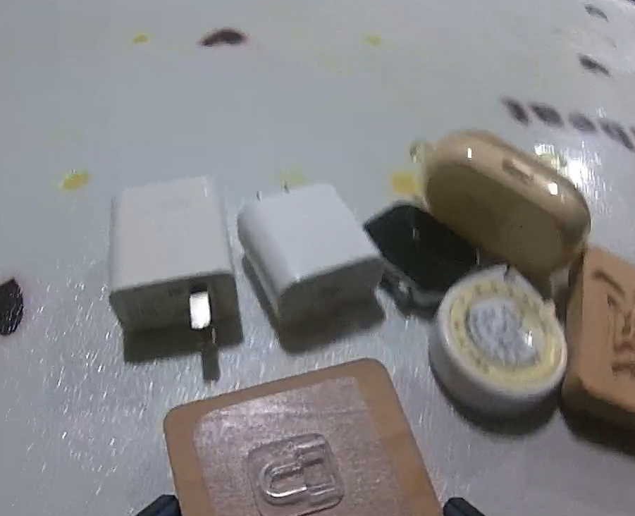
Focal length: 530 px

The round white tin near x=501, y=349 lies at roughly 17.5 centimetres from the camera.
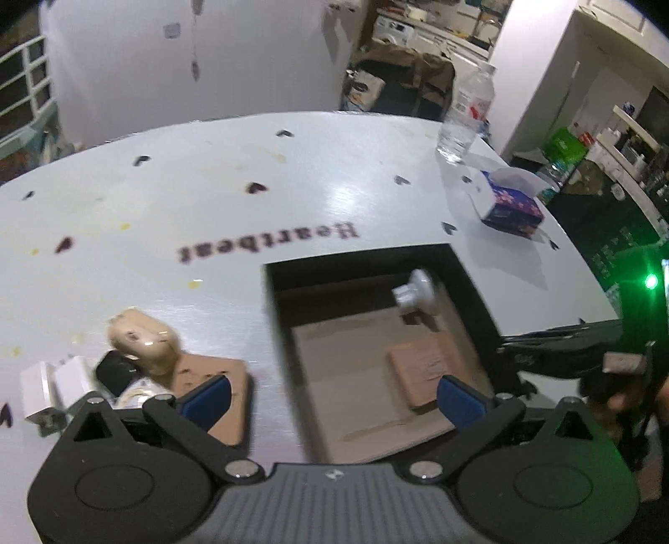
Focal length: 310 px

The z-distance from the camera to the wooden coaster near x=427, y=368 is 29.1 centimetres.
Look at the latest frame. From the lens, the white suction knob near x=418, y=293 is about 31.7 centimetres away.
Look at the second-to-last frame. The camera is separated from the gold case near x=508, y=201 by 19.9 centimetres.
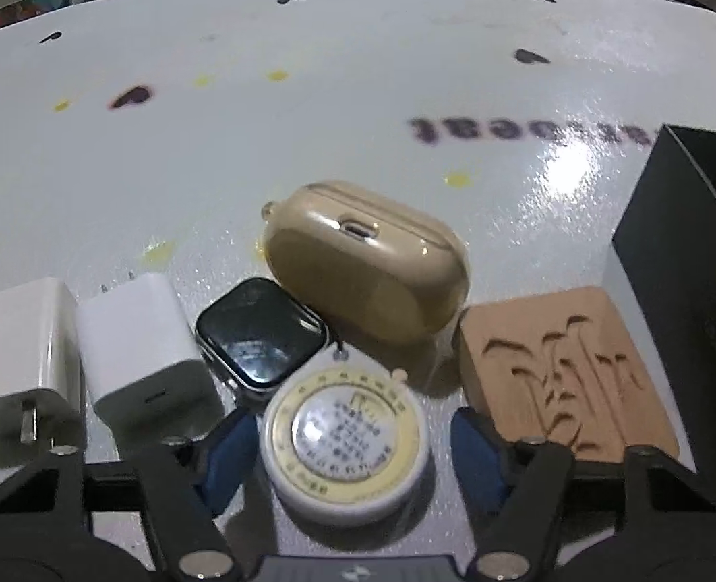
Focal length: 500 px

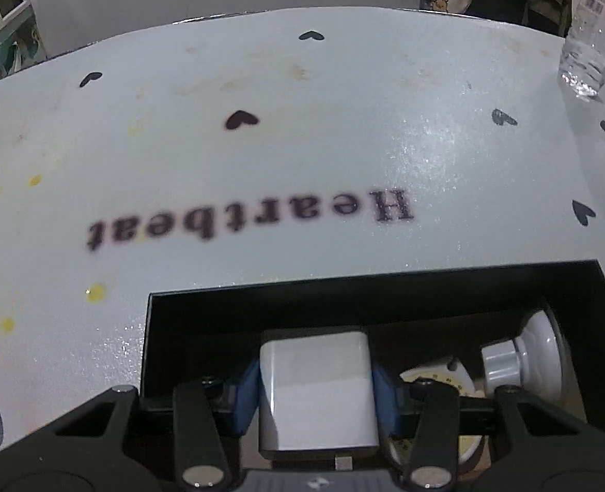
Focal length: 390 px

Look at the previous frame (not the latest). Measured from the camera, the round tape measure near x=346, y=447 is 14.5 centimetres away.
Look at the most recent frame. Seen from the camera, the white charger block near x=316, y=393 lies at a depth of 12.4 centimetres.
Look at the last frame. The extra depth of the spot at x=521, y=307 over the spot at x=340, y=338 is 3.4 centimetres.
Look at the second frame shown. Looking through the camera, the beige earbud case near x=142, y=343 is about 22.7 centimetres away.
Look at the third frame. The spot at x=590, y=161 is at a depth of 26.2 centimetres.
